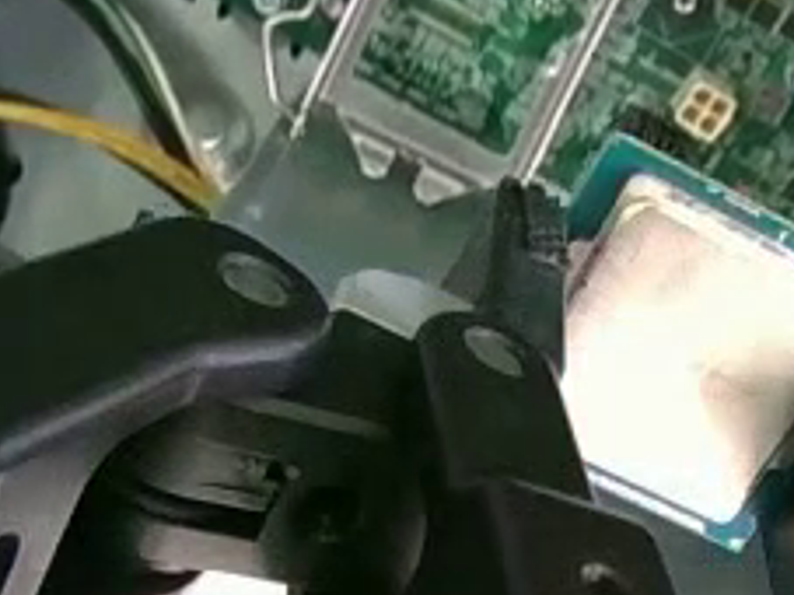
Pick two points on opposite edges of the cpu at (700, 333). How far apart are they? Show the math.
Real size ≈ 3.4 cm
Edges: (621, 485), (765, 212)
Apparent size = √((765 - 621)² + (485 - 212)²) = 309 px
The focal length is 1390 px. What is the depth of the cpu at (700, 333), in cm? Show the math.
Depth = focal length · real size / apparent size = 1390 · 3.4 / 309 = 15.3 cm
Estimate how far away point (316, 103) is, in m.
0.287
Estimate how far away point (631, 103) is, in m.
0.303
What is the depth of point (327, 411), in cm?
10.5
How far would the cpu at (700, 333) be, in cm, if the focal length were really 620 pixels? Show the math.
Depth = focal length · real size / apparent size = 620 · 3.4 / 309 = 6.8 cm
